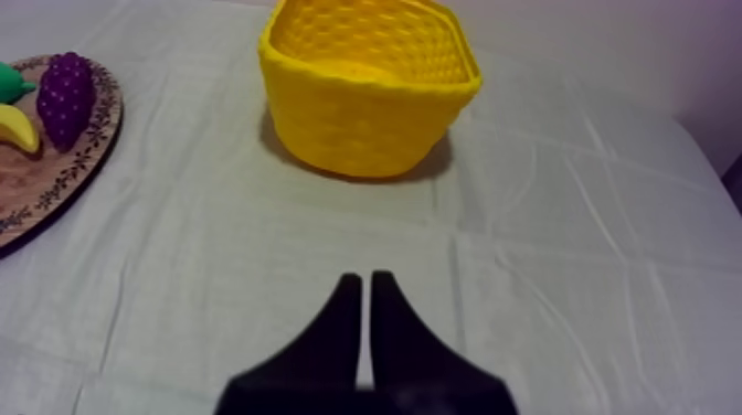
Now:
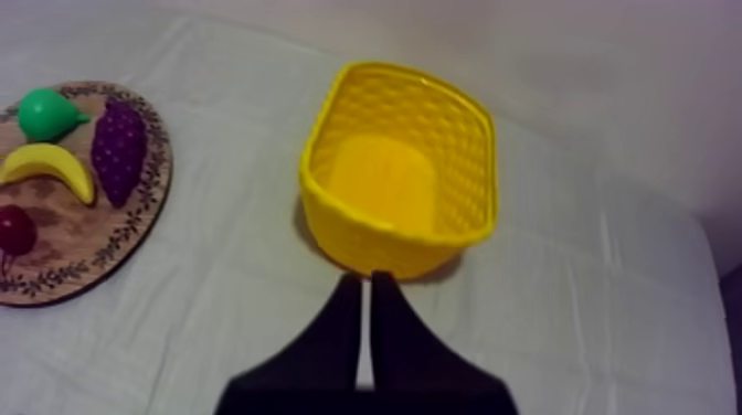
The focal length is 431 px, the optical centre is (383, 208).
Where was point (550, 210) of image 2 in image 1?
[530, 112]
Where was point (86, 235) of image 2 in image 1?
[31, 184]
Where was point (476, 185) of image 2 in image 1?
[449, 70]
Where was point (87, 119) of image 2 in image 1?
[34, 86]
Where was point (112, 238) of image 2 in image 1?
[58, 180]
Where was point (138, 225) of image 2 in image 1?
[87, 162]
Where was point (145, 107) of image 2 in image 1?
[93, 66]
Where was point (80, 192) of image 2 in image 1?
[23, 140]
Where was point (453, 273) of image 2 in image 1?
[446, 168]
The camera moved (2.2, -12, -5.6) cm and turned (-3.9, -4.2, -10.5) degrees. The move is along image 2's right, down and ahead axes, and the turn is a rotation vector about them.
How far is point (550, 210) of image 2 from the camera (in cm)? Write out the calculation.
Match in image 1: (530, 112)
Lens distortion: too large to triangulate
Estimated depth ≈ 55.1 cm
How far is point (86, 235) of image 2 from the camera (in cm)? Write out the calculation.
Match in image 1: (31, 184)
Lens distortion: too large to triangulate
Estimated depth ≈ 35.1 cm
